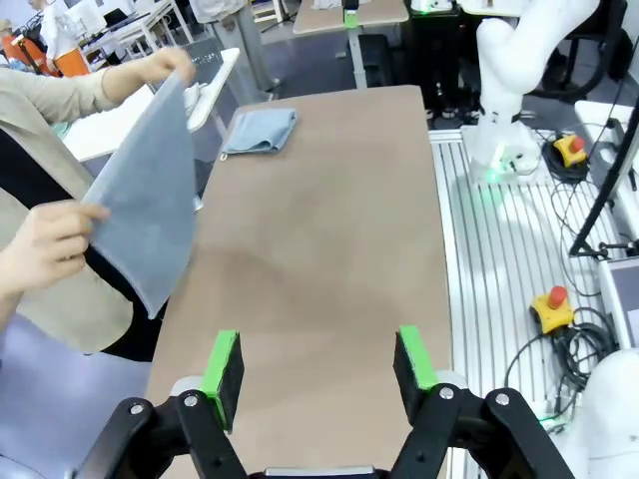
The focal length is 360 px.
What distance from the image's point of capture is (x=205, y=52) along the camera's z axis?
1301mm

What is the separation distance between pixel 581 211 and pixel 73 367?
8.360ft

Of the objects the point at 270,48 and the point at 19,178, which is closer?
the point at 19,178

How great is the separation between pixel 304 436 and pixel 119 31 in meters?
3.95

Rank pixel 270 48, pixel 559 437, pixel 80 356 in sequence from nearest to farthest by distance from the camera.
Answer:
1. pixel 559 437
2. pixel 80 356
3. pixel 270 48

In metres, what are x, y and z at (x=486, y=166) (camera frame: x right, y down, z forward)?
(0.473, -0.228, 0.922)

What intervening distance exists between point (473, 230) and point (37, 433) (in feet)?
8.48

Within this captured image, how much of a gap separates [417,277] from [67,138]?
5.616ft

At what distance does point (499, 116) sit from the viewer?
30.66 inches

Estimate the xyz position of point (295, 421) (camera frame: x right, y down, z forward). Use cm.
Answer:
(-3.9, 30.2, 58.0)

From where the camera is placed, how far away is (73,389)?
168.8cm

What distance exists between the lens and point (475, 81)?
220.3 cm

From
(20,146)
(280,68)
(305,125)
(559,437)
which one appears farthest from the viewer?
(280,68)

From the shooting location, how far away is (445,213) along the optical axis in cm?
89.7

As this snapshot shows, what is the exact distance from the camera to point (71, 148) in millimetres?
1346

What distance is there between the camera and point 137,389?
1620mm

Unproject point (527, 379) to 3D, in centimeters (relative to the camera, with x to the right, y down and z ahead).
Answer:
(43.9, 27.6, 63.5)

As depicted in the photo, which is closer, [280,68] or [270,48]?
[280,68]

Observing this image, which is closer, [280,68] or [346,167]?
[346,167]

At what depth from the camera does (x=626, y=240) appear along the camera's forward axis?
70.8 centimetres

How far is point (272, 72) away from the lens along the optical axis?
3003mm

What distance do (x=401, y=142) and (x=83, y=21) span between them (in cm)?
355.8

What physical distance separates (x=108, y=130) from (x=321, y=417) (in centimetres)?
141.6
